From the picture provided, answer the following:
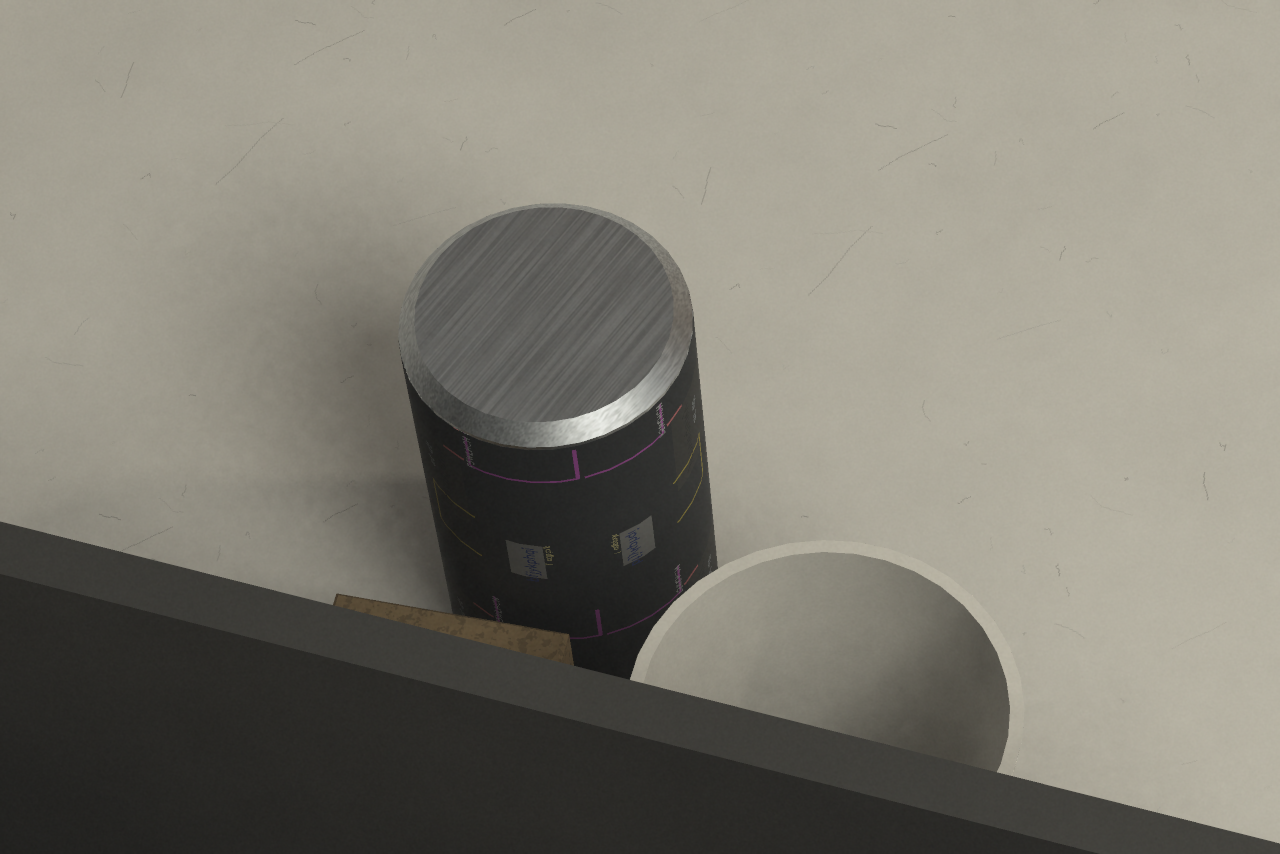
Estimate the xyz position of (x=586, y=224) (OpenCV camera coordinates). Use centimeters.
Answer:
(-1.2, -4.6, 94.7)

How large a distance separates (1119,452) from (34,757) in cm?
31.6

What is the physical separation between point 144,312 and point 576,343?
19.9cm

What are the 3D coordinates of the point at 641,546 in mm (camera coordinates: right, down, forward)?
(0, 27, 965)

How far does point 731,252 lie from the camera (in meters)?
1.090

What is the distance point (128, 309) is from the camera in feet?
3.584

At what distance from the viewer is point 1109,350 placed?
106.6 cm

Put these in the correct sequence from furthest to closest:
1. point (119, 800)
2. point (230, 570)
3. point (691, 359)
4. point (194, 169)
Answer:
point (194, 169) > point (230, 570) > point (691, 359) > point (119, 800)

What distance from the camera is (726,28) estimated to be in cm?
113.0

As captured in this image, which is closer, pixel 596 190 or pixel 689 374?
pixel 689 374

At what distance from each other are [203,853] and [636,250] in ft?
0.563

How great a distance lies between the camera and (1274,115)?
1102 mm

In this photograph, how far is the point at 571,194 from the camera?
43.43 inches

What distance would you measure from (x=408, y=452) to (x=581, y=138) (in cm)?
10.6

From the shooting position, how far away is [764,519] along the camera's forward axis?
1045 millimetres

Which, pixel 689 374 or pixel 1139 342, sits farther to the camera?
pixel 1139 342

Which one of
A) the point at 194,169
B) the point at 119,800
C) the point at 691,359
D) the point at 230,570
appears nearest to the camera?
the point at 119,800

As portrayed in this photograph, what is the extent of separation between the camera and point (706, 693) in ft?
3.036

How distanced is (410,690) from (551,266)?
186mm

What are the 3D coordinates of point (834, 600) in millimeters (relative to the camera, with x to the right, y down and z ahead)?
(42, 38, 918)

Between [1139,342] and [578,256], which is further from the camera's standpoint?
[1139,342]

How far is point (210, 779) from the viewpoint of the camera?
83.9 cm

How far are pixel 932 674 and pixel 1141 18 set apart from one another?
266 millimetres
